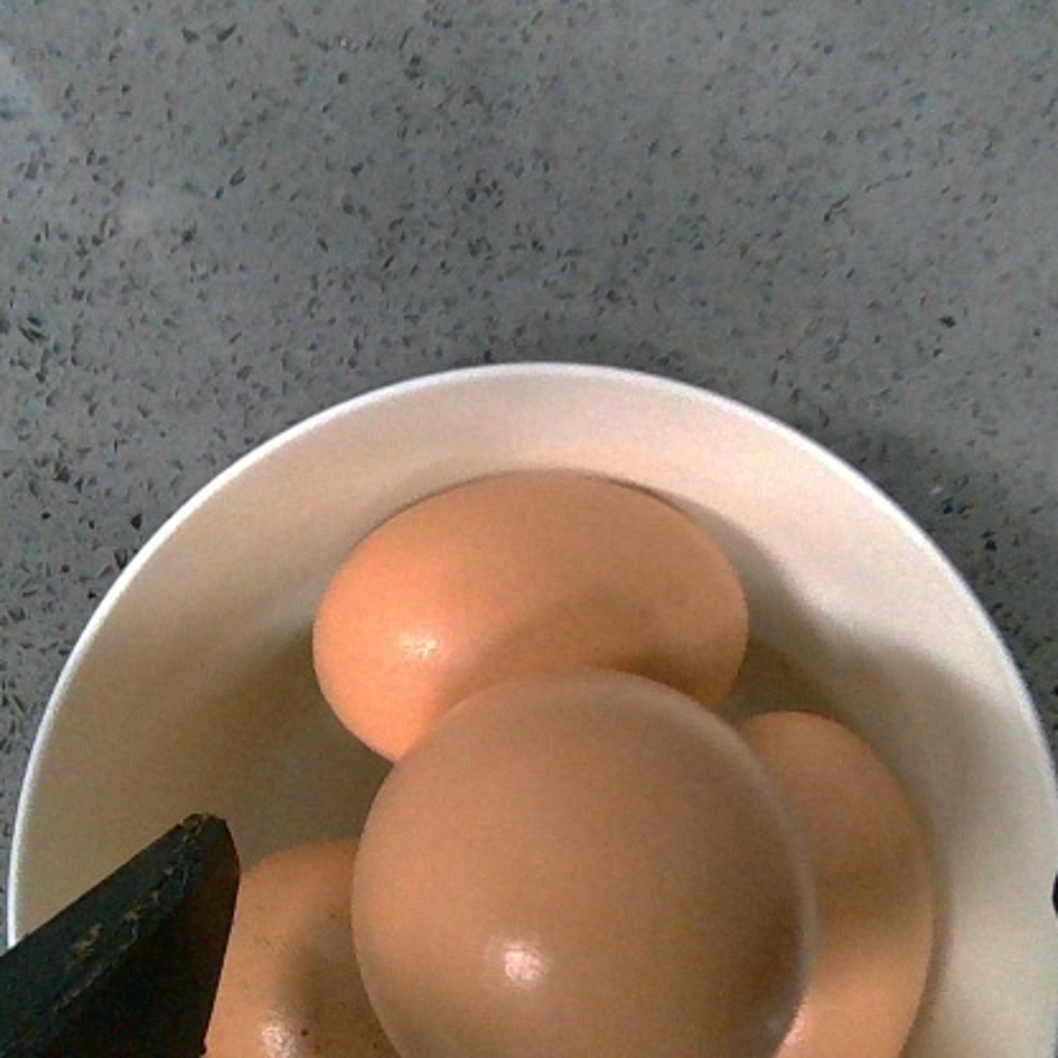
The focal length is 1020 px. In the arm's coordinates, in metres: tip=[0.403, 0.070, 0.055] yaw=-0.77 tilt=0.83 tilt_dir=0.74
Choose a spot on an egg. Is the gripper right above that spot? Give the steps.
Egg: pixel (588, 901)
Going straight down, the gripper lands at: (627, 849)
Error right in the picture ~ -0.006 m
Error up in the picture ~ -0.006 m
Picture right, in the arm's axes = (cos(yaw), sin(yaw)) = (cos(-0.77), sin(-0.77)) = (0.718, -0.696)
Picture up, in the arm's axes = (-sin(yaw), cos(yaw)) = (0.696, 0.718)
Move = error right * picture right + error up * picture up = -0.006 * (0.718, -0.696) + (-0.006) * (0.696, 0.718) = (-0.008, 0.000) m
Target = tip + move = (0.403, 0.070) + (-0.008, 0.000) = (0.395, 0.070) m
Length of the move = sqrt((-0.008)**2 + 0.000**2) = 0.008 m
Lined up (within 0.02 m)? 0.008 < 0.02, so yes
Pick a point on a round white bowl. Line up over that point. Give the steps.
Round white bowl: pixel (494, 420)
Going straight down, the gripper lands at: (627, 849)
Error right in the picture ~ -0.015 m
Error up in the picture ~ 0.053 m
Picture right, in the arm's axes = (cos(yaw), sin(yaw)) = (cos(-0.77), sin(-0.77)) = (0.718, -0.696)
Picture up, in the arm's axes = (-sin(yaw), cos(yaw)) = (0.696, 0.718)
Move = error right * picture right + error up * picture up = -0.015 * (0.718, -0.696) + 0.053 * (0.696, 0.718) = (0.026, 0.048) m
Target = tip + move = (0.403, 0.070) + (0.026, 0.048) = (0.429, 0.118) m
Length of the move = sqrt(0.026**2 + 0.048**2) = 0.055 m
Lined up before moving (within 0.02 m)? 0.055 >= 0.02, so no
